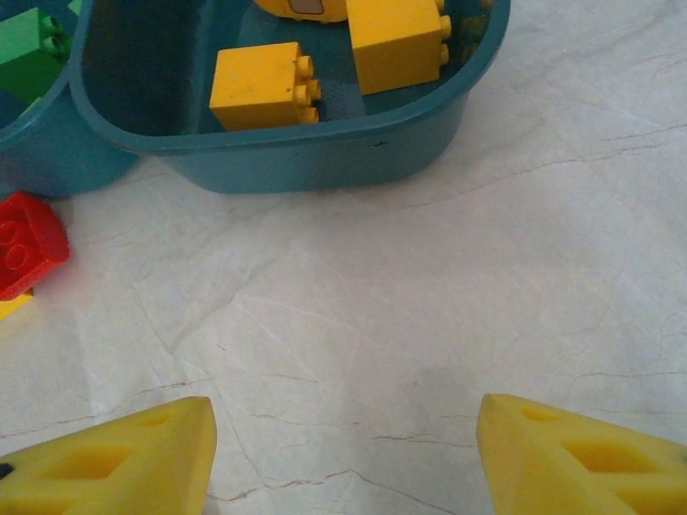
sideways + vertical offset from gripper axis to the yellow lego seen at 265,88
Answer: Left: 3.4 cm, then up: 5.8 cm.
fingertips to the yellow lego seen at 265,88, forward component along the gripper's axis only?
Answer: 12.9 cm.
